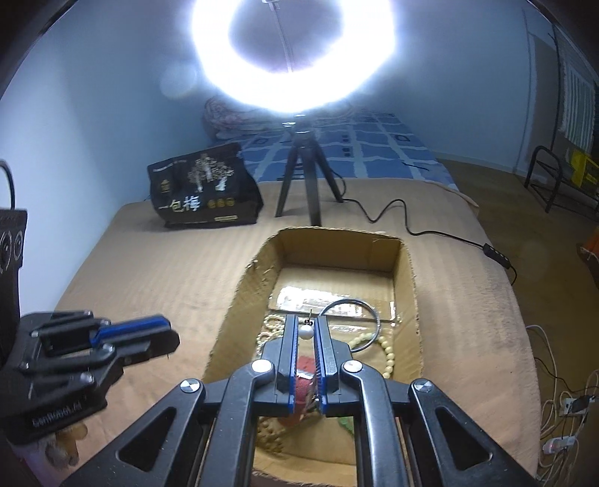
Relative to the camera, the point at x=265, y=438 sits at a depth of 16.7 centimetres.
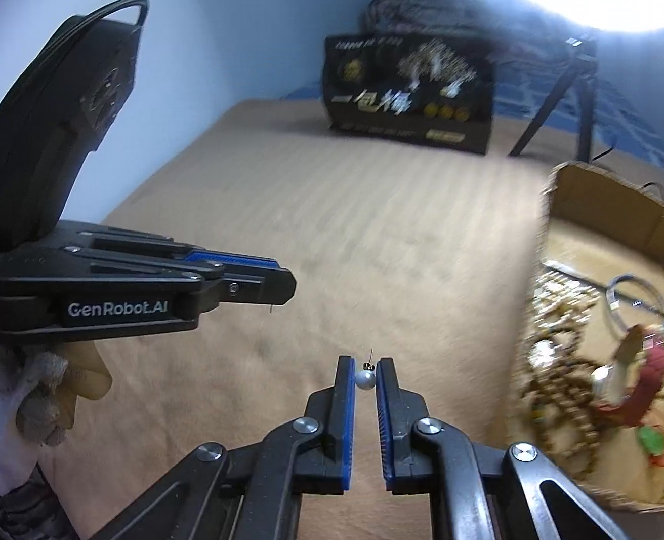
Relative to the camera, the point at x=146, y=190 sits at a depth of 47.8 centimetres.
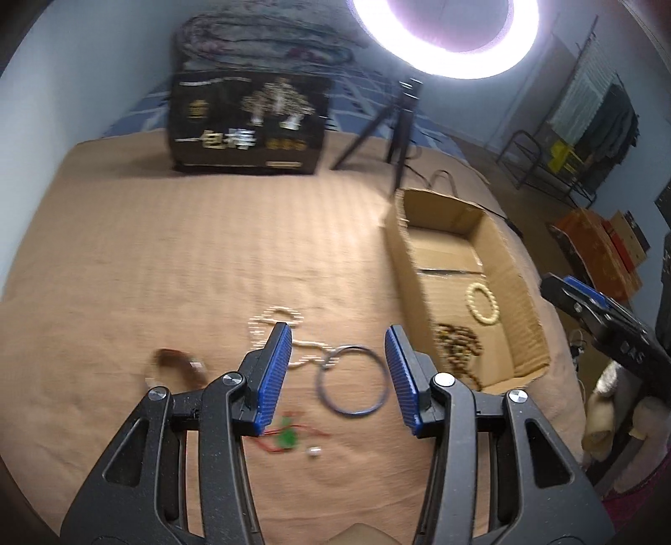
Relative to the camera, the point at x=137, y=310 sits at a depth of 20.5 centimetres.
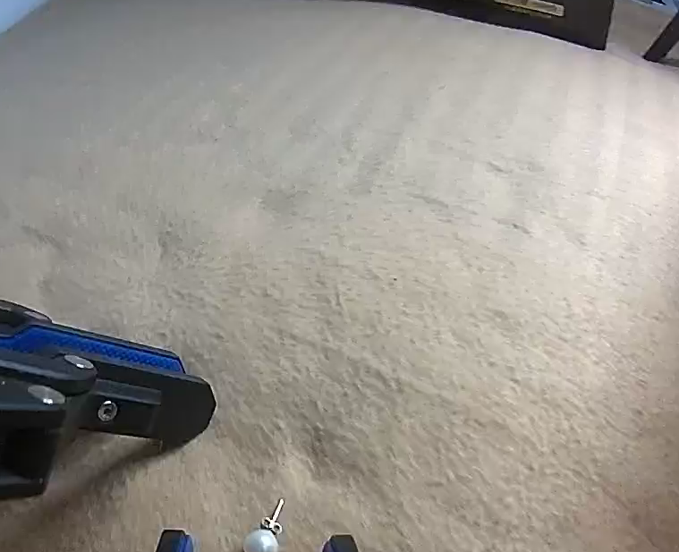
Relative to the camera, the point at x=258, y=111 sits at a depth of 27.7 centimetres.
